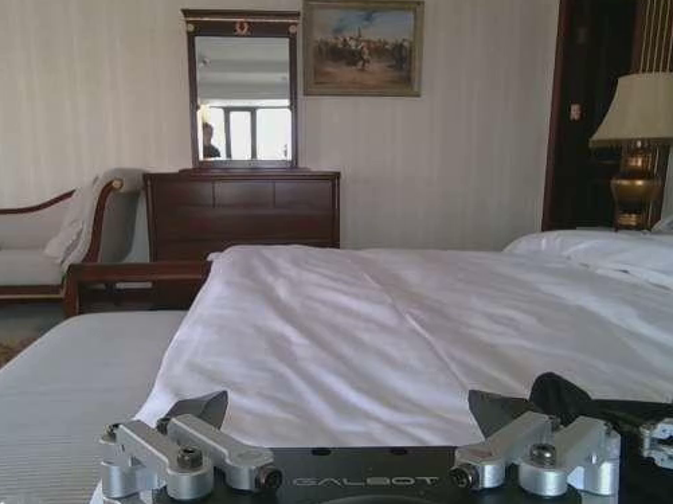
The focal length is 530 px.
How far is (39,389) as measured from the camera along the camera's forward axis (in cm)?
103.1

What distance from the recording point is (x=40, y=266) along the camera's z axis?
2.867 meters

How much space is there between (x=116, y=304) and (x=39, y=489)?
2890 millimetres

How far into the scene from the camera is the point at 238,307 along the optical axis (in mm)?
1027

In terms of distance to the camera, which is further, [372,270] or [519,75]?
[519,75]

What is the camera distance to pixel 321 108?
365.8 centimetres

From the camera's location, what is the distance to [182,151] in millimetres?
3566

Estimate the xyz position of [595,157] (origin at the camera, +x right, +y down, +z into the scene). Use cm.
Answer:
(179.8, -64.9, 374.7)

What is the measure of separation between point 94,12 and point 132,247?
1506mm

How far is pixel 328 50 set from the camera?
11.783 feet

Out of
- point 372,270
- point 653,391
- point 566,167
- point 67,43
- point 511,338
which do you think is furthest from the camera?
point 566,167

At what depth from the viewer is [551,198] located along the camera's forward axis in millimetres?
3823

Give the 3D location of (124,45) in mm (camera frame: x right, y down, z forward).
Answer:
(-1367, -1331, 3425)

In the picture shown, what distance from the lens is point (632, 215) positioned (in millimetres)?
2650

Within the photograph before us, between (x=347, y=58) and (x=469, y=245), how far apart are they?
1573mm

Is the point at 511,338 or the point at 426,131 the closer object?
the point at 511,338

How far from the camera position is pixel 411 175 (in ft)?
12.487

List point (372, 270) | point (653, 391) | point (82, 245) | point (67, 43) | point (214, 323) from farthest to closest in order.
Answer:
point (67, 43)
point (82, 245)
point (372, 270)
point (214, 323)
point (653, 391)

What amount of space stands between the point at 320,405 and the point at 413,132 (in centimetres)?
337.5

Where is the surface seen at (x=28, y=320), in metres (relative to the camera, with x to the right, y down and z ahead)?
(-1.841, 0.409, 3.081)

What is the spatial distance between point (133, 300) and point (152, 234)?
1.795 feet

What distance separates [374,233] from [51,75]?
2.366 m

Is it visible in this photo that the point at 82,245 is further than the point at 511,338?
Yes
